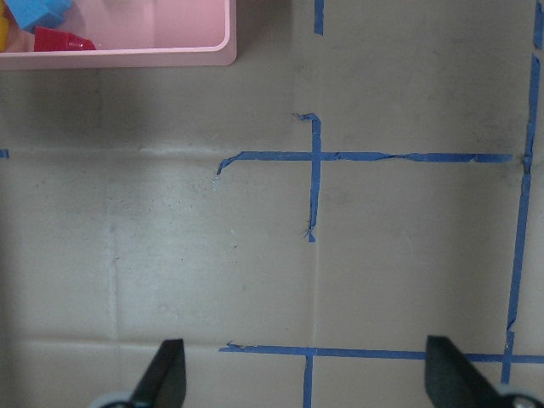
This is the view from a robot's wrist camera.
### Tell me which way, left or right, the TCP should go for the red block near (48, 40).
Left.

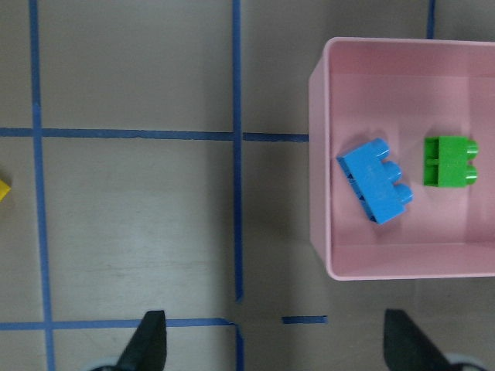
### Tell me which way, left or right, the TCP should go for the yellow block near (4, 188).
Left.

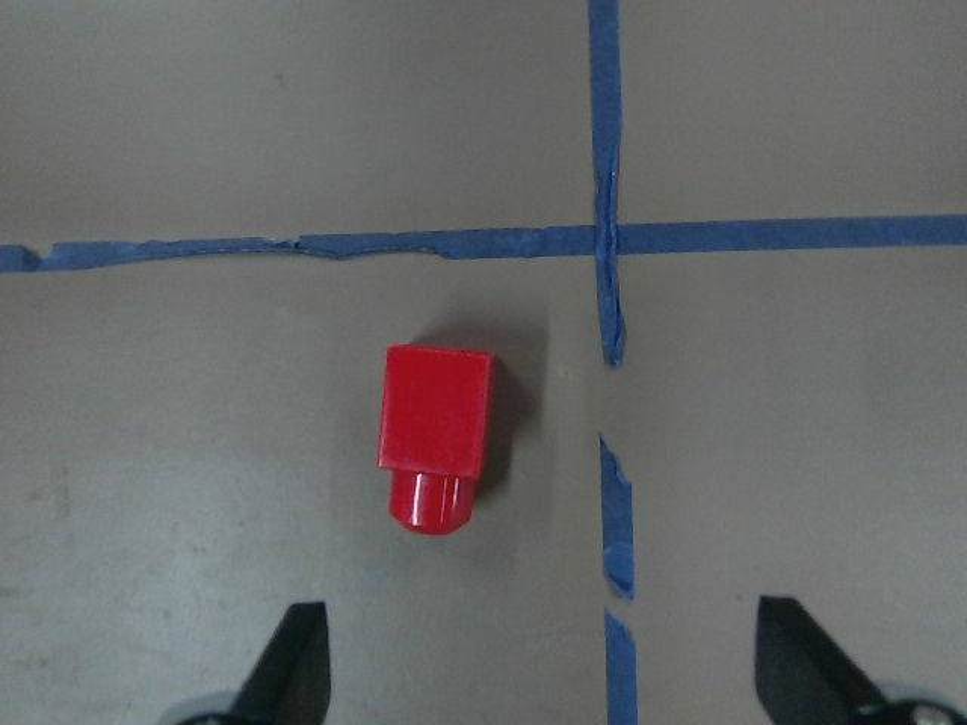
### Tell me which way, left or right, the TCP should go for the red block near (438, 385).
Left.

